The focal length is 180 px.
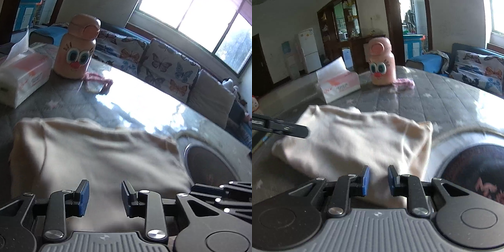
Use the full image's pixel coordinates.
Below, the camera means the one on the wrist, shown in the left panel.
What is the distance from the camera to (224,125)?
1.878 meters

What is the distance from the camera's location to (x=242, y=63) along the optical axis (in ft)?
8.028

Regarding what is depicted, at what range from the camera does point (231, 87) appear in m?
1.932

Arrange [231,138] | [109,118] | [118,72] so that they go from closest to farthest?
[109,118] → [118,72] → [231,138]

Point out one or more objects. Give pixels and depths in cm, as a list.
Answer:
- pink strap [107, 86]: 42.9 cm
- tissue box [14, 79]: 21.0 cm
- cream garment [99, 155]: 21.8 cm

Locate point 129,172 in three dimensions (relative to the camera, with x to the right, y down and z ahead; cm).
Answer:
(0.5, 5.9, 21.8)

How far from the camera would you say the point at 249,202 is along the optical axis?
16.1 centimetres

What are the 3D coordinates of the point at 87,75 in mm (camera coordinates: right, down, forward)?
(-93, -128, 417)

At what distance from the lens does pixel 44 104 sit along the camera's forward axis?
0.277 meters

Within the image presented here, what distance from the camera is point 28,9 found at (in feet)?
7.420

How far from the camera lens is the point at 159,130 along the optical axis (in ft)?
1.291

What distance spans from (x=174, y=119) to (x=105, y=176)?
0.336m

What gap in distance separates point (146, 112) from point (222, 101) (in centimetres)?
179.8

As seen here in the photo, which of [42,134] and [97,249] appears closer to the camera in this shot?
[97,249]

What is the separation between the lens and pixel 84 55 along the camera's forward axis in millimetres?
353

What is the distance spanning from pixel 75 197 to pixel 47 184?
6.2cm

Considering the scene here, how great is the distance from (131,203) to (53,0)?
4071 millimetres

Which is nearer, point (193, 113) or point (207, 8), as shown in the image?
point (193, 113)
